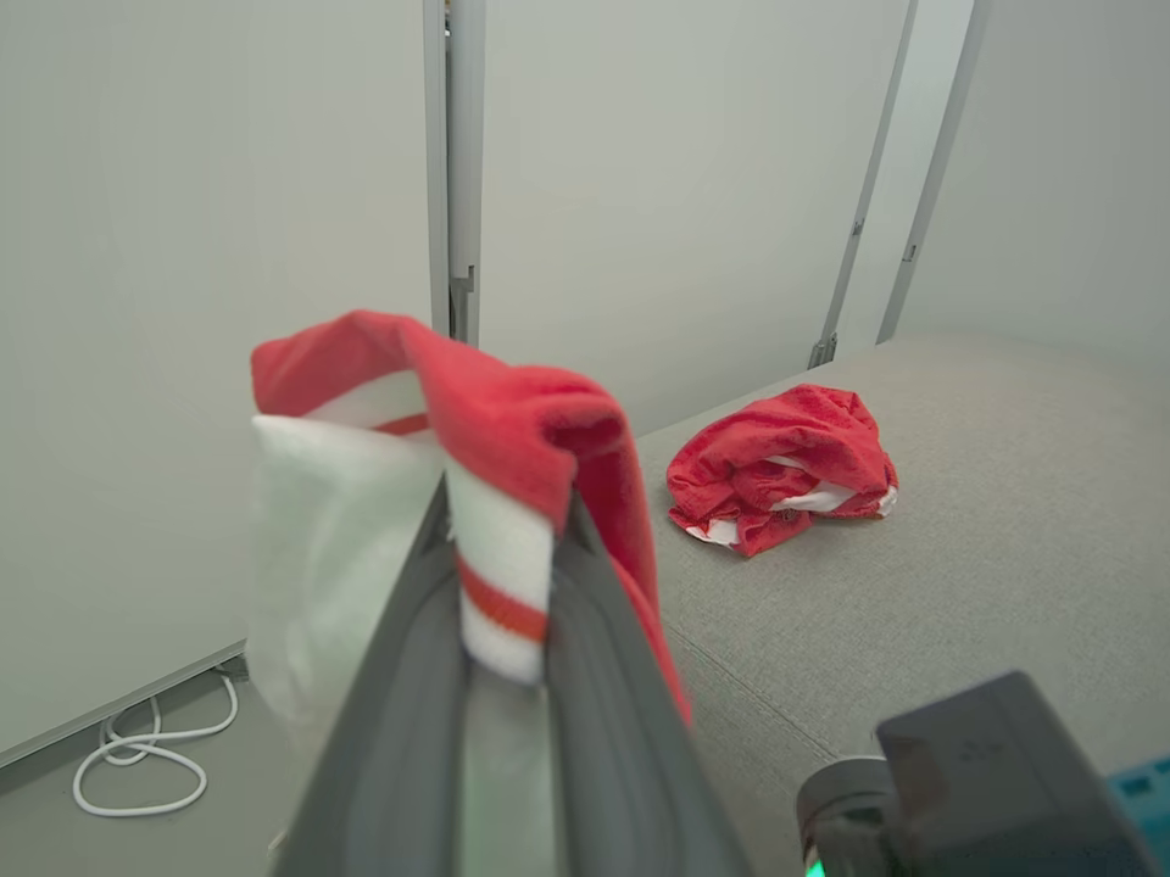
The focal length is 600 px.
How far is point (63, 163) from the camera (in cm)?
46.6
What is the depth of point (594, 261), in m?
0.880
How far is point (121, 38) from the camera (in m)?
0.459
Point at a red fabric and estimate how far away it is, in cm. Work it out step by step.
Position in the image: (811, 424)
Edge pixels: (674, 501), (878, 439)
Size in pixels = √((878 − 674)² + (501 − 439)²) = 213 px
True size ≈ 16.3 cm
Depth = focal length × true size ÷ size in pixels = 600 × 16.3 ÷ 213 = 45.9 cm
